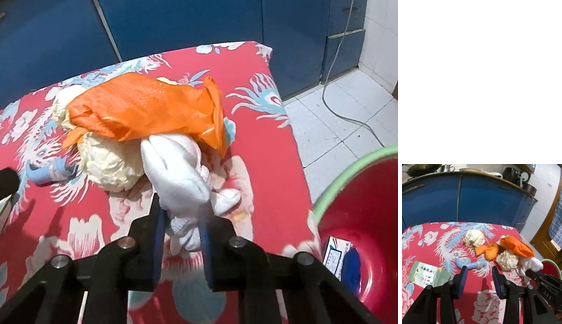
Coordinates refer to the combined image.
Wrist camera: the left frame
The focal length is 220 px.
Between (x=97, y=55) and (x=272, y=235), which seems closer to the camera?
(x=272, y=235)

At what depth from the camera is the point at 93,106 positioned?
11.3 centimetres

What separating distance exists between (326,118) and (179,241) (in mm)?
972

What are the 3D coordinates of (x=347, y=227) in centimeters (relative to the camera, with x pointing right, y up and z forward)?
(26.3, -12.0, 31.7)

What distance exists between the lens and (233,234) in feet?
0.290

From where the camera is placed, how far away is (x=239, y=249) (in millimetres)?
78

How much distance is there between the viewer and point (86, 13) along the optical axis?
0.386 metres

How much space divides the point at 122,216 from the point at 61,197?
7.4 centimetres

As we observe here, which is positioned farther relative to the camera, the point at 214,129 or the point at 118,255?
the point at 214,129

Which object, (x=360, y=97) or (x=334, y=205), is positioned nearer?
(x=334, y=205)

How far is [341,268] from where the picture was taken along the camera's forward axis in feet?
0.970

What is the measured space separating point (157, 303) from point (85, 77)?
0.331 metres

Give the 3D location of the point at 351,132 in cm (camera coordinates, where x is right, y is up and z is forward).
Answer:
(67.2, 11.5, 79.8)

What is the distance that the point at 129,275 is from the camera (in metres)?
0.066

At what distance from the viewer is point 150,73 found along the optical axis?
0.876 feet

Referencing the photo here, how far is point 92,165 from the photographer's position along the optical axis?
138mm

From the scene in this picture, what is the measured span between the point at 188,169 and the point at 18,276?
198 mm
